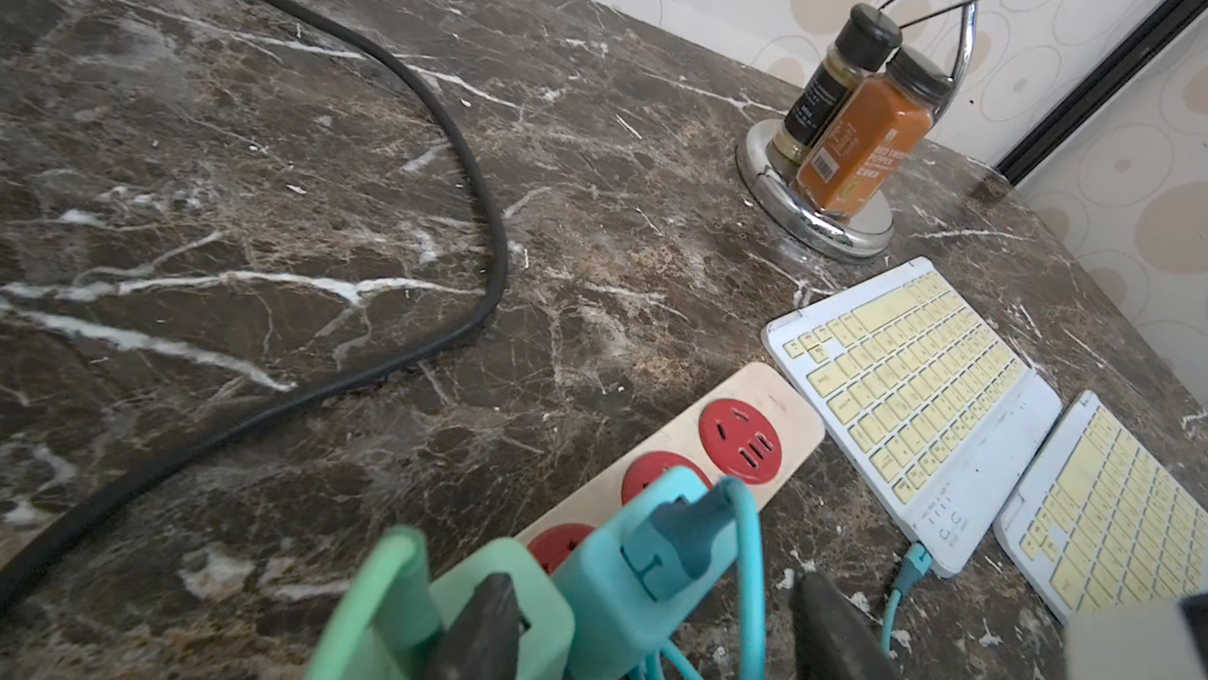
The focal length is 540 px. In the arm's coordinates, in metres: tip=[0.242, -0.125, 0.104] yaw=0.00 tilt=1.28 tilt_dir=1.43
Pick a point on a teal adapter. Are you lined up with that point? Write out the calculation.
Teal adapter: pixel (636, 568)
Going straight down, the gripper lands at: (576, 656)
Gap right in the image ≈ 0.007 m
Gap up in the image ≈ 0.014 m
Image right, in the arm's axes = (cos(yaw), sin(yaw)) = (cos(0.00), sin(0.00)) = (1.000, 0.000)
Image up, in the arm's axes = (-sin(yaw), cos(yaw)) = (0.000, 1.000)
Move = gap right · image right + gap up · image up = 0.007 · (1.000, 0.000) + 0.014 · (0.000, 1.000) = (0.007, 0.014) m
New position = tip + move = (0.242, -0.125) + (0.007, 0.014) = (0.249, -0.111) m
Length of the move = √(0.007² + 0.014²) = 0.016 m
Lined up (within 0.02 m)? 0.016 < 0.02, so yes
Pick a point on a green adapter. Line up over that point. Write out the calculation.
Green adapter: pixel (543, 618)
Going straight down, the gripper lands at: (576, 656)
Gap right in the image ≈ -0.012 m
Gap up in the image ≈ 0.003 m
Image right, in the arm's axes = (cos(yaw), sin(yaw)) = (cos(0.00), sin(0.00)) = (1.000, 0.000)
Image up, in the arm's axes = (-sin(yaw), cos(yaw)) = (0.000, 1.000)
Move = gap right · image right + gap up · image up = -0.012 · (1.000, 0.000) + 0.003 · (0.000, 1.000) = (-0.012, 0.003) m
New position = tip + move = (0.242, -0.125) + (-0.012, 0.003) = (0.230, -0.122) m
Length of the move = √((-0.012)² + 0.003²) = 0.012 m
Lined up before moving (within 0.02 m)? 0.012 < 0.02, so yes
